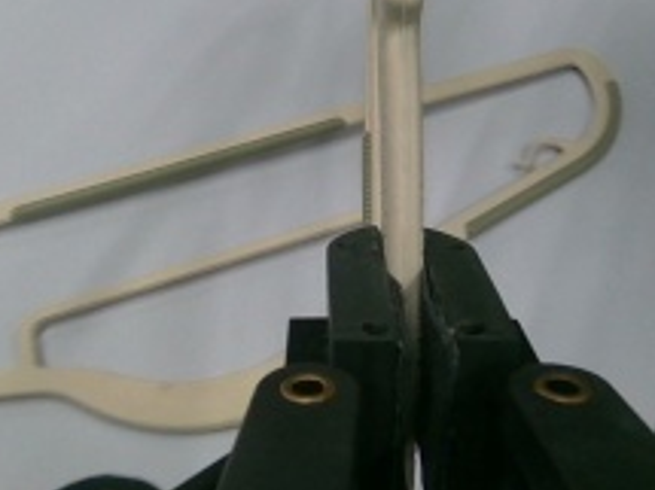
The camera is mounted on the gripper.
Point (x=324, y=308) is how far from the camera? A rough figure will do.
=> approximately 25 cm
Any idea how far point (x=226, y=205) is from point (x=650, y=388)? A rough figure will do.
=> approximately 18 cm
Which is at less depth: point (x=446, y=89) or point (x=62, y=311)?
=> point (x=62, y=311)
How far away from the viewer does point (x=632, y=108) sit? A rough figure will do.
=> approximately 31 cm
